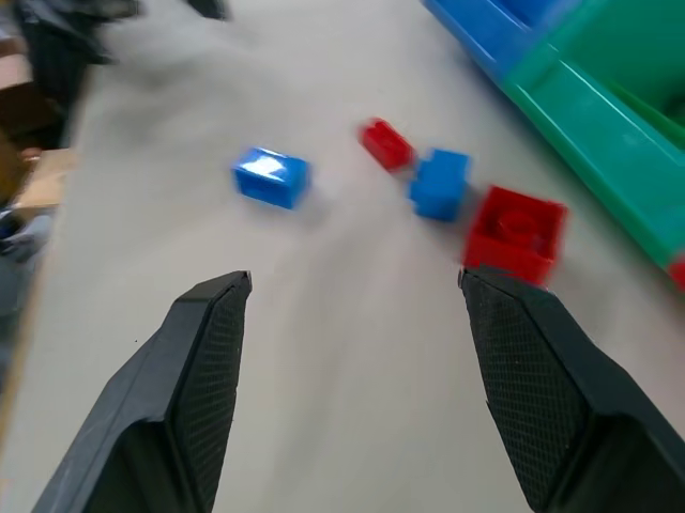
Which of the point at (187, 415) and the point at (630, 280) is at the greater distance from the camera? point at (630, 280)
dist the point at (44, 17) to the point at (630, 280)? Use cm. Just the number. 34.6
Estimate the camera's range to the point at (44, 17). Use cm. Just the number. 25.5
Which is the more distant of the point at (405, 175) and the point at (229, 397)? point at (405, 175)
Say the depth of the point at (502, 376). Use cm. Just the number. 8.2
If I'm looking through this camera, how far away is the point at (499, 374)? Use cm. Just the number. 8.3
